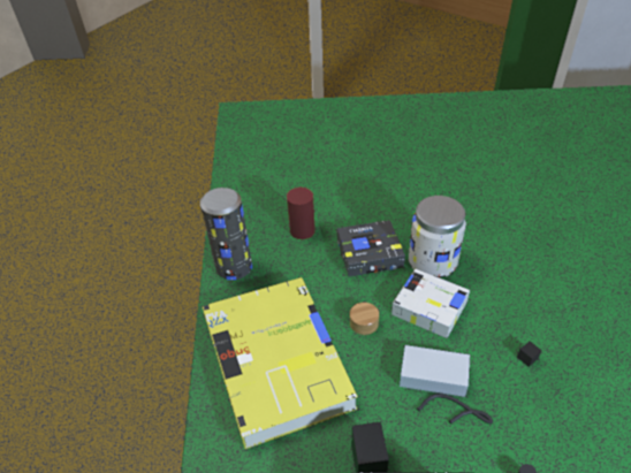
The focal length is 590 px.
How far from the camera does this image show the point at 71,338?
1757 mm

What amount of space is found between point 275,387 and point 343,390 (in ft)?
0.266

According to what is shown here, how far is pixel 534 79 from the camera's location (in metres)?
2.106

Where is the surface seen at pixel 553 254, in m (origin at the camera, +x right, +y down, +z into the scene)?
(0.360, 0.028, 0.877)

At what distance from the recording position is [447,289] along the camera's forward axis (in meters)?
0.801

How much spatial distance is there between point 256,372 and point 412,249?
28.6 cm

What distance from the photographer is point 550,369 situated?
0.731m

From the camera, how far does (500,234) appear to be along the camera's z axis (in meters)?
0.913

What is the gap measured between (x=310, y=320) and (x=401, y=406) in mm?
161

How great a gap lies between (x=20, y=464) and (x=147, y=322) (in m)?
0.493

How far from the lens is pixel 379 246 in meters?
0.864

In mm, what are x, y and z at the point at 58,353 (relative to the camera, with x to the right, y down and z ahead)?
(-733, 337, 1721)

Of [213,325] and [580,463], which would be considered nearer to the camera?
[580,463]

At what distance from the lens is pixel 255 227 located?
944 millimetres

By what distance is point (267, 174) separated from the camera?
1039 millimetres
